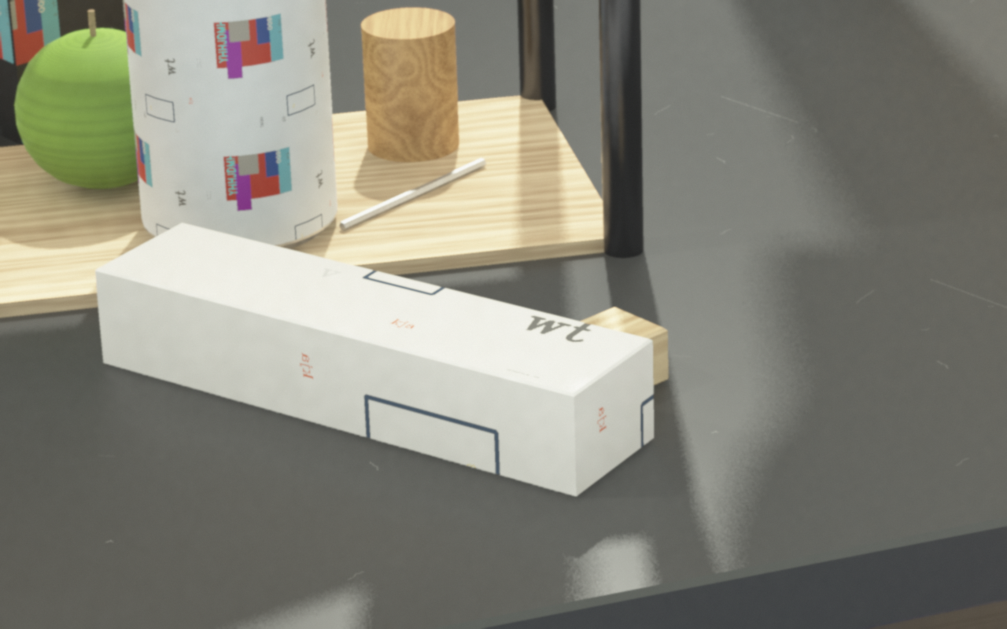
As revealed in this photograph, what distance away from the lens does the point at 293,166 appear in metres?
1.155

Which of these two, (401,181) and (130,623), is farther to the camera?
(401,181)

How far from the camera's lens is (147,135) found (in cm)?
115.6

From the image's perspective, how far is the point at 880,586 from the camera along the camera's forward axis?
0.970 metres

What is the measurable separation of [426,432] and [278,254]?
103mm

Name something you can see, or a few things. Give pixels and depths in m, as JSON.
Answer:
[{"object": "cylinder", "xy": [411, 84], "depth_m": 1.232}]

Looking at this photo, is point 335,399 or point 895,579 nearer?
point 895,579

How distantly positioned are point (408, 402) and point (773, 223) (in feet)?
0.740

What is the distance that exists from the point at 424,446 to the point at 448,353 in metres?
0.035

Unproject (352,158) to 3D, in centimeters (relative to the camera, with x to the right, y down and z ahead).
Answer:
(-6.0, -6.2, 125.2)

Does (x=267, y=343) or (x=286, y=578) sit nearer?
(x=286, y=578)

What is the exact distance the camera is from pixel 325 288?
1.061m

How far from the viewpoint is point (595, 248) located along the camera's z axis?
1172mm

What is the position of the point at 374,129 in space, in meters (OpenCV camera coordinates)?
(-0.051, -0.074, 1.249)

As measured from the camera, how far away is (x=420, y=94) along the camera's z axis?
123.5cm

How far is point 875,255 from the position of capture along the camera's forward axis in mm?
1163

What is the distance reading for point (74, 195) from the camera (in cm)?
122.6

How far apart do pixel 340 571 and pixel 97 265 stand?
9.74 inches
